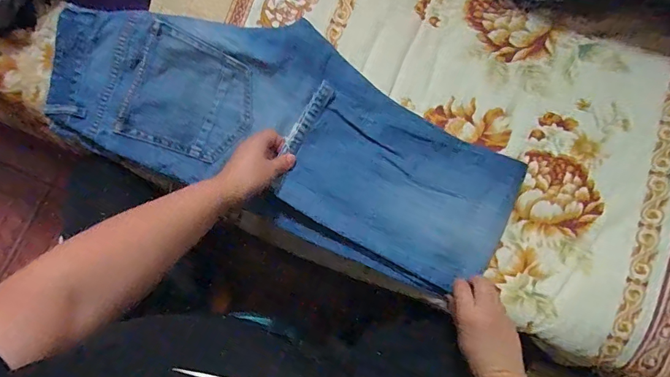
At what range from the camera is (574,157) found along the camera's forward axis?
1.900 feet

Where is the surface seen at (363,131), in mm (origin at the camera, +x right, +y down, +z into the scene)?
(36, -75, 565)

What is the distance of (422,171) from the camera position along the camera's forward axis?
0.57 m

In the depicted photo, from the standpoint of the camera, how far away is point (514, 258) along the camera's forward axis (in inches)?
21.65

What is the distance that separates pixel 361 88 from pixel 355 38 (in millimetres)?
92

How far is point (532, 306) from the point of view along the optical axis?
0.54 m

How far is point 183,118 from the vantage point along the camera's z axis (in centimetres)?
54.6

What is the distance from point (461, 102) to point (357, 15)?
0.19m

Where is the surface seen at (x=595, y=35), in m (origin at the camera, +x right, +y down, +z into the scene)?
(0.361, -0.213, 0.635)

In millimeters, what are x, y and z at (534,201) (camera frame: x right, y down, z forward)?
(253, 17, 565)

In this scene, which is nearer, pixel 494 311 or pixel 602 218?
pixel 494 311

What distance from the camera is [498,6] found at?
0.65 m

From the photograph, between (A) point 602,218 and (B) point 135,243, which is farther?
(A) point 602,218

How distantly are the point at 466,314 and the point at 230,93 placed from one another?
1.315 feet

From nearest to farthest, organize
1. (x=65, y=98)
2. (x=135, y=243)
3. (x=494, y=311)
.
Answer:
(x=135, y=243)
(x=494, y=311)
(x=65, y=98)

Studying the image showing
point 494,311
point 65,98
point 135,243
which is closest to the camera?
point 135,243

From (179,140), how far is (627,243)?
1.906 feet

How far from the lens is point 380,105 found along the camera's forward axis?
1.880ft

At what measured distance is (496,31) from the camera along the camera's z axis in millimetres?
635

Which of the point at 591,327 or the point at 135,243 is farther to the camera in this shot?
the point at 591,327

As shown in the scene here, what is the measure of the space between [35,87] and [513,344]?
2.316 ft

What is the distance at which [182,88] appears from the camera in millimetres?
543

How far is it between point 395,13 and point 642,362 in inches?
21.86
